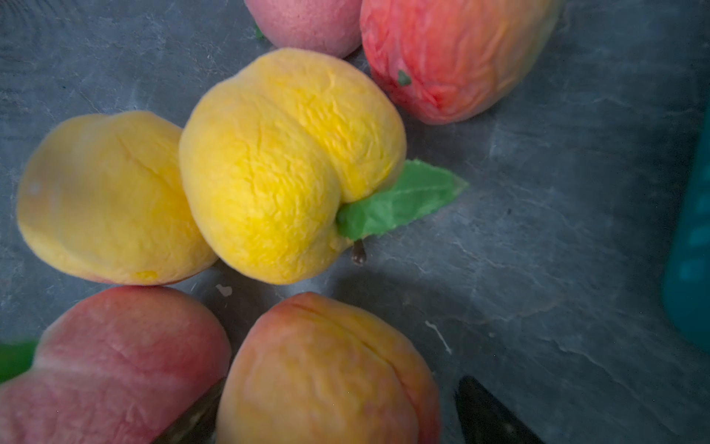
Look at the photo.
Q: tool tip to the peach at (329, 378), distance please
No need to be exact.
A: 3 cm
